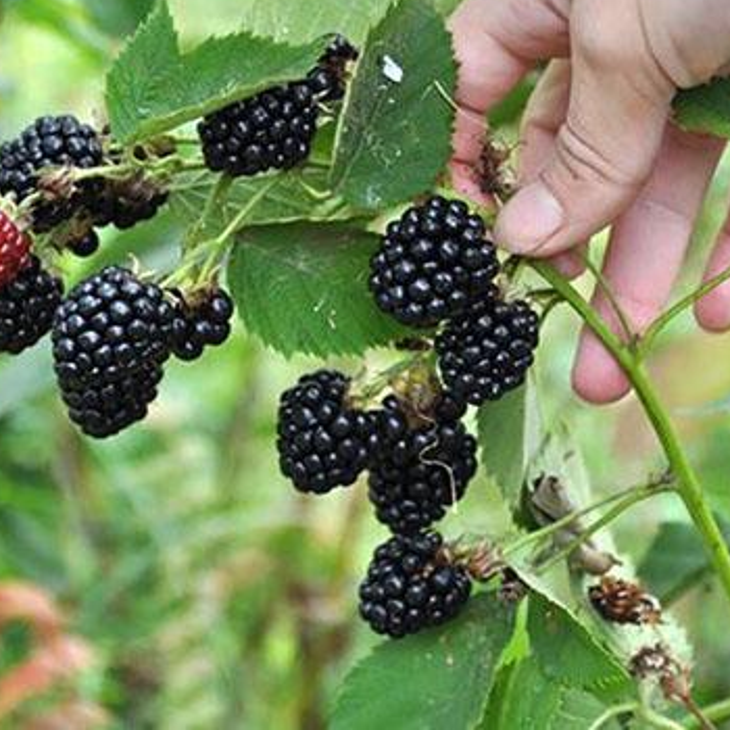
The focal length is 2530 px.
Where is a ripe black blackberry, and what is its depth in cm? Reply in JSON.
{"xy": [111, 349], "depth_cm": 43.1}
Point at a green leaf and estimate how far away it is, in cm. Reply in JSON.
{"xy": [341, 5], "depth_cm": 48.0}
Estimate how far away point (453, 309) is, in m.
0.45
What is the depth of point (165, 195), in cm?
46.0
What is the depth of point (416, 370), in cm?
46.4
